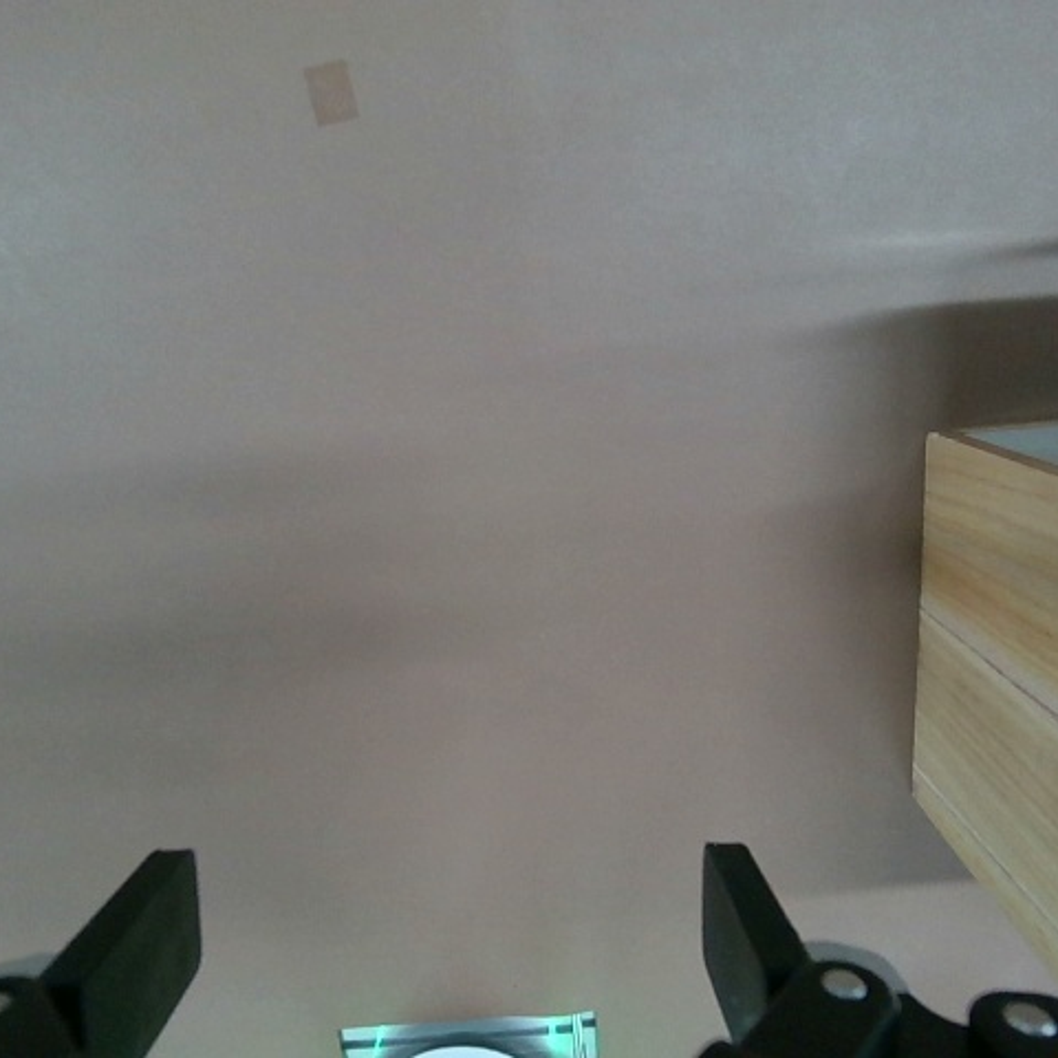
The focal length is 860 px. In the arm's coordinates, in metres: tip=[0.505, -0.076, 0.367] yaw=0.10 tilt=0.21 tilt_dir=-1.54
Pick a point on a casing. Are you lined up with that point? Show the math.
Casing: pixel (1030, 706)
Spot straight below the gripper: (499, 460)
Offset right in the image ≈ 0.266 m
Offset up in the image ≈ -0.102 m
Image right, in the arm's axes = (cos(yaw), sin(yaw)) = (cos(0.10), sin(0.10)) = (0.995, 0.100)
Image up, in the arm's axes = (-sin(yaw), cos(yaw)) = (-0.100, 0.995)
Move = offset right · image right + offset up · image up = 0.266 · (0.995, 0.100) + (-0.102) · (-0.100, 0.995) = (0.275, -0.075) m
New position = tip + move = (0.505, -0.076) + (0.275, -0.075) = (0.780, -0.151) m
Distance to move = √(0.275² + (-0.075)²) = 0.285 m
Lined up (within 0.02 m)? 0.285 ≥ 0.02, so no
